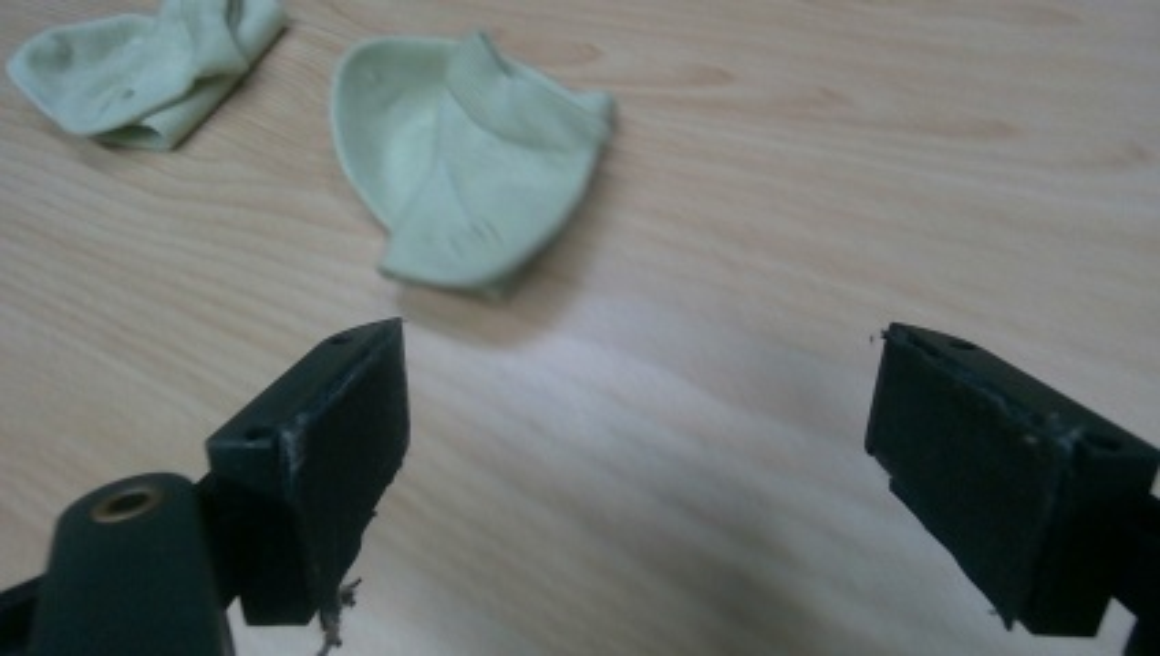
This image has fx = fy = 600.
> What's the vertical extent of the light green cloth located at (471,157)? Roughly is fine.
0.02 m
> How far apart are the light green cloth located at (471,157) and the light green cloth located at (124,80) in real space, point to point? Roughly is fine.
0.16 m
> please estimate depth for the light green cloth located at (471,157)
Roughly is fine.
0.18 m
